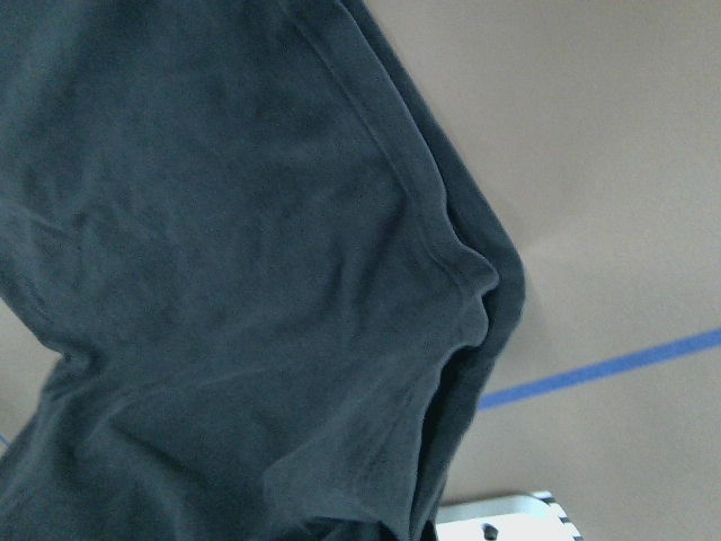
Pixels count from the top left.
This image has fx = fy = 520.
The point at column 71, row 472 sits 38.4cm from the camera.
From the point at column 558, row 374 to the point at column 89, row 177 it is 30.5cm.
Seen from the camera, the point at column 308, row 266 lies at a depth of 30.1cm.
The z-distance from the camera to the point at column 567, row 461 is 32.2cm.
